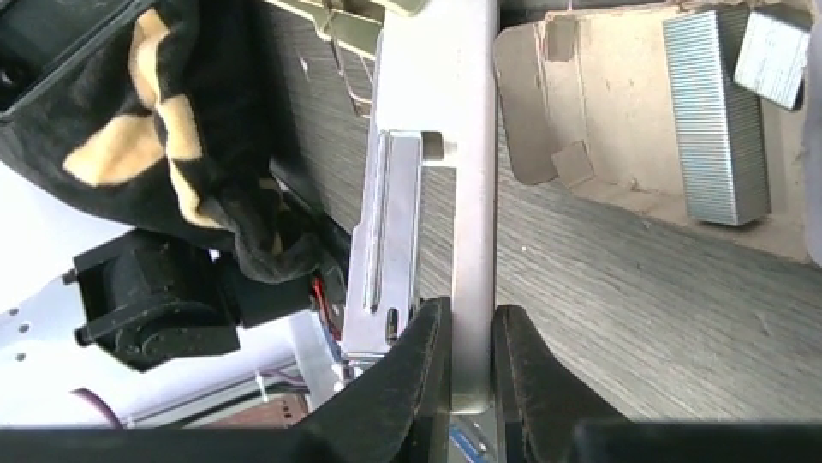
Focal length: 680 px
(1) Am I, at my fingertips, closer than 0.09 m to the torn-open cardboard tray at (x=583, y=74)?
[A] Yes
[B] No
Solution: A
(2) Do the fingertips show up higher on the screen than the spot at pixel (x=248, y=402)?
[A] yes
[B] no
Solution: A
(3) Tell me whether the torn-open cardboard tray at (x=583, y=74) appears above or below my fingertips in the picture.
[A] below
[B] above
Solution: B
